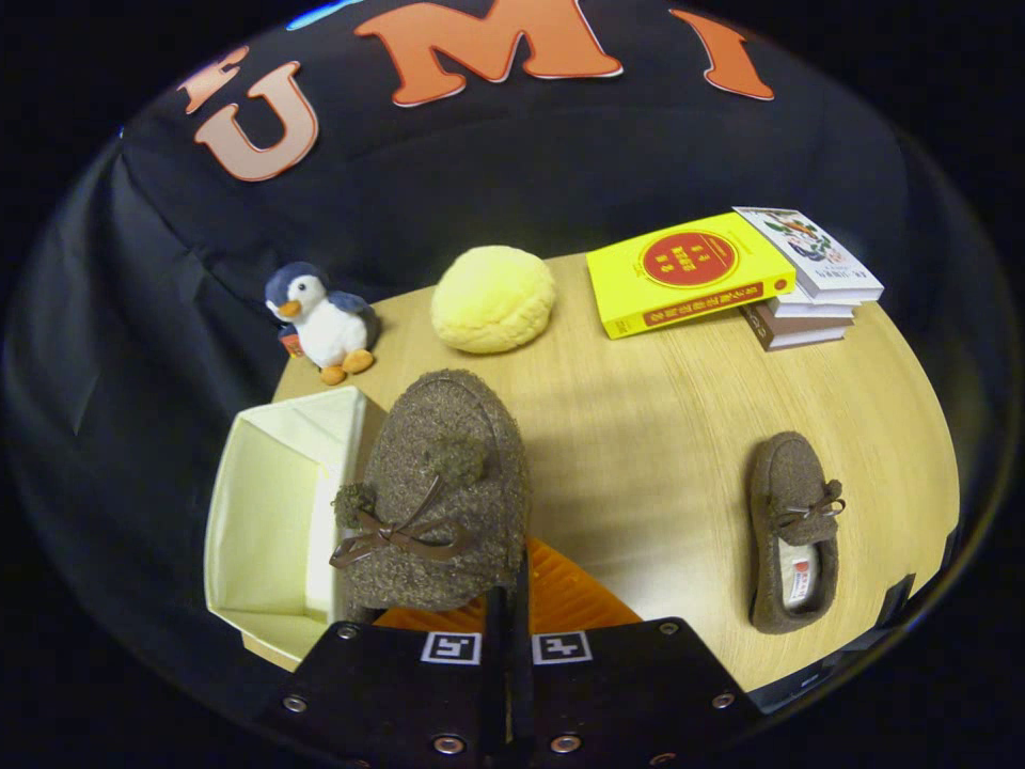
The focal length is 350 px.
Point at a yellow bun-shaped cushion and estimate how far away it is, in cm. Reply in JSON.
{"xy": [497, 286], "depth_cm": 39.6}
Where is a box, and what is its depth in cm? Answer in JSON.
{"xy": [696, 268], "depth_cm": 38.2}
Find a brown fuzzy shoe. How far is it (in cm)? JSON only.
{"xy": [795, 498], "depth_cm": 21.4}
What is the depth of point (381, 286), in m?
0.727
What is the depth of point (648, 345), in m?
0.422
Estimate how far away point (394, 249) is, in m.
0.632
